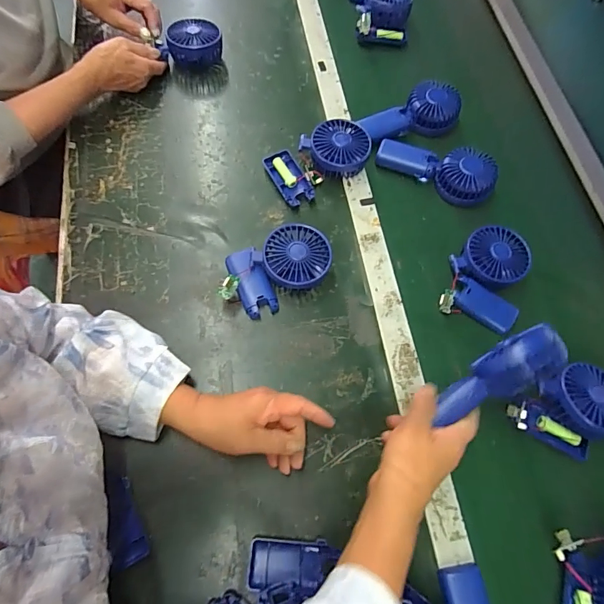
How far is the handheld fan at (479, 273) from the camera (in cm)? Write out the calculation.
Opposite edges: (502, 226), (477, 322)
Physical size: about 13.8 cm
Apparent size = sqrt((502 - 477)^2 + (322 - 226)^2) = 99 px
Focal length: about 400 px
Distance from the camera = focal length * physical size / apparent size = 400 * 13.8 / 99 = 55.8 cm
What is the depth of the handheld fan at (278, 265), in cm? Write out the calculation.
Opposite edges: (236, 293), (328, 241)
Physical size: about 13.9 cm
Apparent size = sqrt((328 - 236)^2 + (293 - 241)^2) = 106 px
Distance from the camera = focal length * physical size / apparent size = 400 * 13.9 / 106 = 52.5 cm
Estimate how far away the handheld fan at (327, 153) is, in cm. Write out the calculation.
Opposite edges: (276, 189), (367, 132)
Physical size: about 15.9 cm
Apparent size = sqrt((367 - 276)^2 + (189 - 132)^2) = 107 px
Distance from the camera = focal length * physical size / apparent size = 400 * 15.9 / 107 = 59.4 cm
